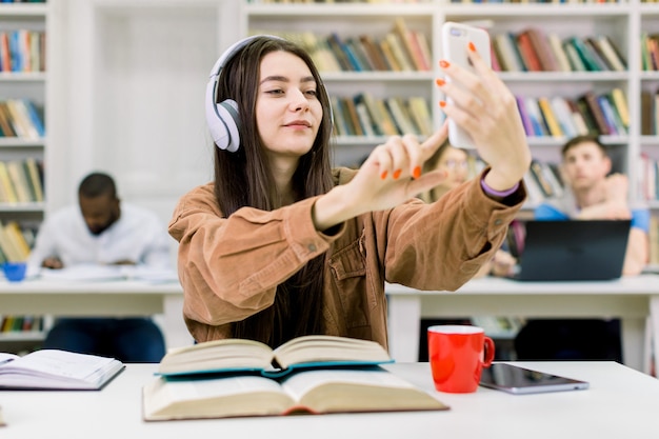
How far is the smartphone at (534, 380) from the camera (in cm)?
104.6
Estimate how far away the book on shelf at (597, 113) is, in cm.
402.3
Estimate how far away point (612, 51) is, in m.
4.043
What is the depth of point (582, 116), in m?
4.062
